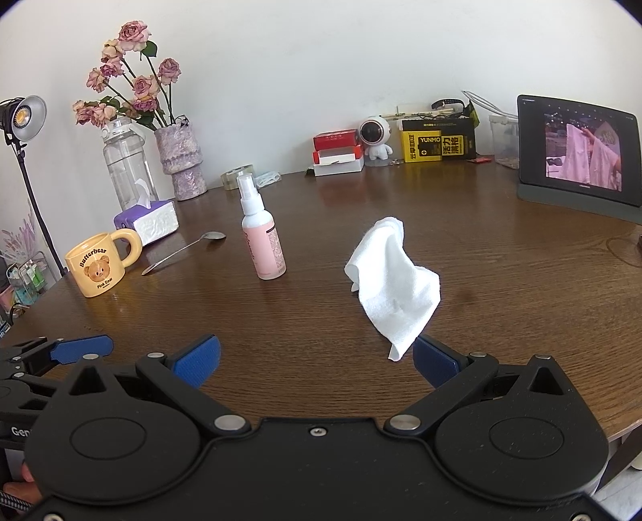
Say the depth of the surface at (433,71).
62.1 centimetres
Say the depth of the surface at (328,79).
68.7 centimetres
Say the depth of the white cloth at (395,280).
24.3 centimetres
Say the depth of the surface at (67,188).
100.5 centimetres
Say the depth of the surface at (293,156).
81.5 centimetres
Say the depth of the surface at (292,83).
70.6 centimetres
